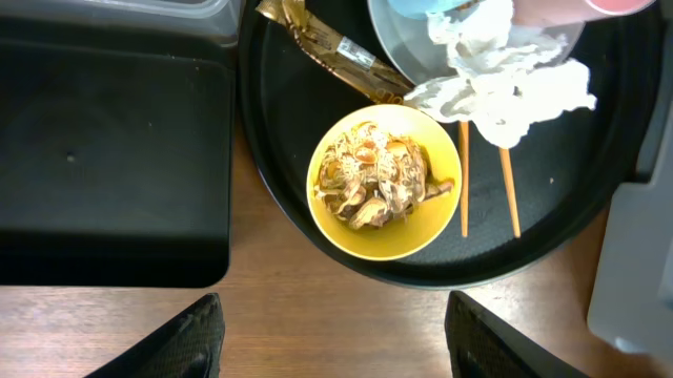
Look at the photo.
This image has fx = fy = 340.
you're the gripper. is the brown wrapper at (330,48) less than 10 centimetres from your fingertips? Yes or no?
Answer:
No
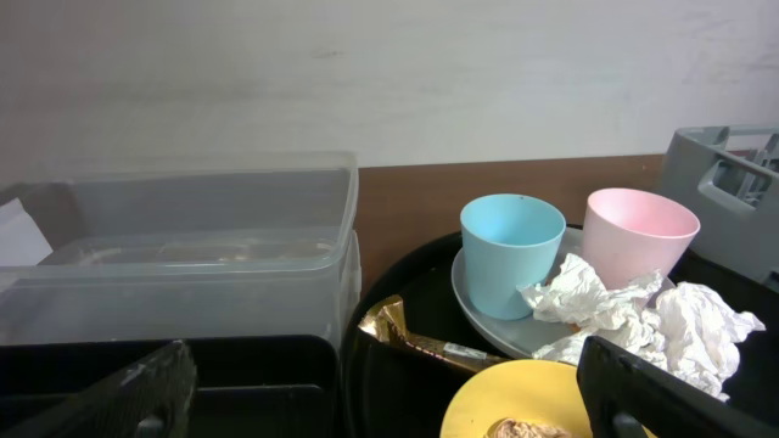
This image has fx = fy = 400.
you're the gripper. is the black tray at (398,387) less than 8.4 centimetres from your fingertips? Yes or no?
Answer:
No
